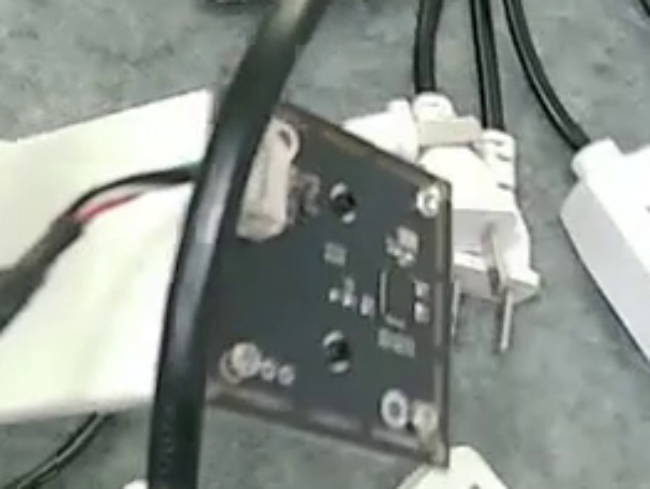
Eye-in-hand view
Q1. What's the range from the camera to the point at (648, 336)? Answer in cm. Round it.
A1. The depth is 26 cm.

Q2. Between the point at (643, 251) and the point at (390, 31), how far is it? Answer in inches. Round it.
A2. The distance is about 3 in.

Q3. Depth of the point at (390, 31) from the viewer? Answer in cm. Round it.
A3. Looks like 28 cm.

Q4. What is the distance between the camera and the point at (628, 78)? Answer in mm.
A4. Around 296 mm.

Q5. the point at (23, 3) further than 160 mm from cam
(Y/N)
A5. Y

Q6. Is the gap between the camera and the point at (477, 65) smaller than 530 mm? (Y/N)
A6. Y

